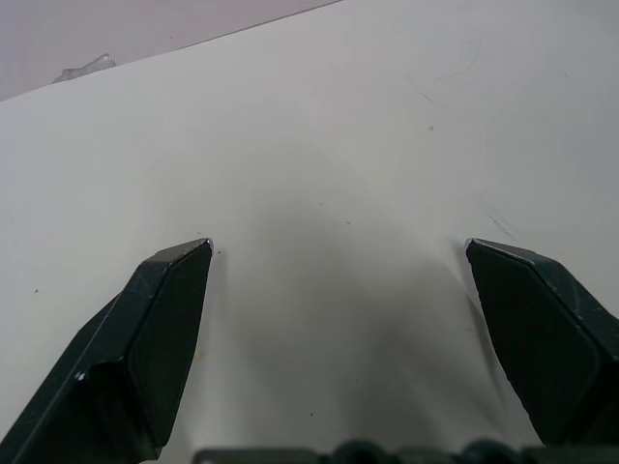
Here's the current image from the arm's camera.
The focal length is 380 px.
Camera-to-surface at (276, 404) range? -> 9 cm
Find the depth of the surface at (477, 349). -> 9 cm
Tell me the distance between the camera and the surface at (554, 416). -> 7 cm
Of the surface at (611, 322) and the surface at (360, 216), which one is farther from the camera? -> the surface at (360, 216)
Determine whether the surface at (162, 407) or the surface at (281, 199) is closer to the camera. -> the surface at (162, 407)
